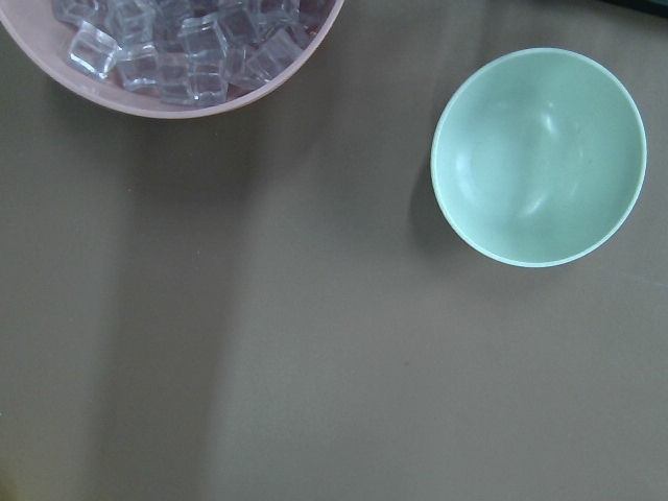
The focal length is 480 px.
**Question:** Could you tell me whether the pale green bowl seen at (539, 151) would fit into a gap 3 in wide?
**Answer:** No.

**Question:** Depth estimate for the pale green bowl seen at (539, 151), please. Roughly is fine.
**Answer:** It's 35 cm away.

